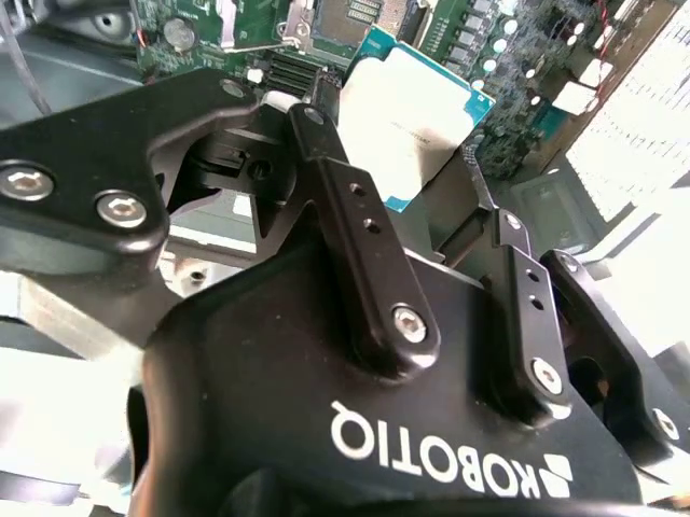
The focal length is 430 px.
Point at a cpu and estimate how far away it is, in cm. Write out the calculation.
Pixel: (415, 113)
Endpoints: (342, 89), (449, 158)
Size in the image = sqrt((449 - 342)**2 + (158 - 89)**2) = 127 px
Physical size ~ 4.1 cm
Depth = focal length * physical size / size in the image = 430 * 4.1 / 127 = 13.9 cm
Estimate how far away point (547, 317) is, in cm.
8.1
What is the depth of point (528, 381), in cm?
6.5
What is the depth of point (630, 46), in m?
0.263
